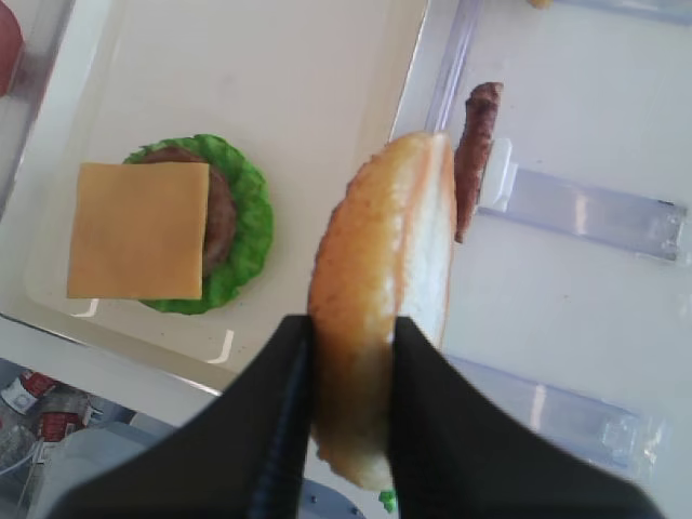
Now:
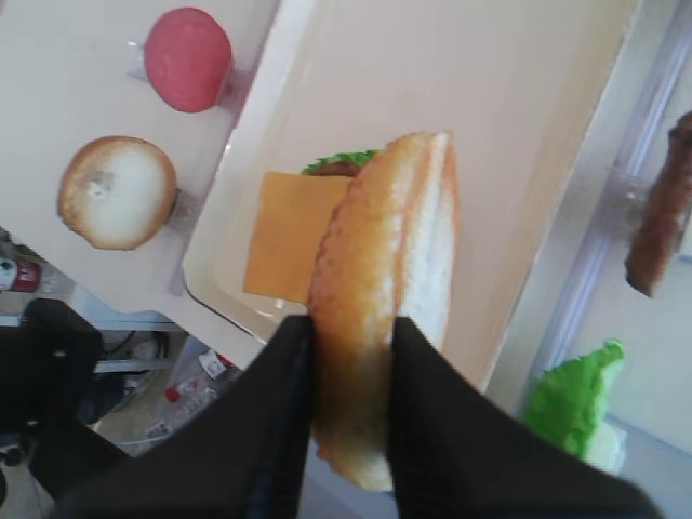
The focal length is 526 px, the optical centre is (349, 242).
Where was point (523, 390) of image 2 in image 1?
hidden
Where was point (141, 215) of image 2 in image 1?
out of view
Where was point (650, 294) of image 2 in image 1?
[461, 241]
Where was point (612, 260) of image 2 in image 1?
hidden
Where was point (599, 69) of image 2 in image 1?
[402, 52]
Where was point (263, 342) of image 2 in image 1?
[98, 349]
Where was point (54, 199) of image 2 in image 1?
out of view
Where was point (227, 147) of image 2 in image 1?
[28, 140]
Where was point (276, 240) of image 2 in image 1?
[102, 236]
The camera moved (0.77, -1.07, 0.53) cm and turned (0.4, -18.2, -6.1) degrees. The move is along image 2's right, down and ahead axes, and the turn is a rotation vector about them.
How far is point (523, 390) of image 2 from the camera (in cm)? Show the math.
Match in image 1: hidden, so can't triangulate
Depth ~ 31.5 cm
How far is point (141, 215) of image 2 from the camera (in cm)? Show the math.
Match in image 1: out of view, so can't triangulate
Depth ~ 44.8 cm
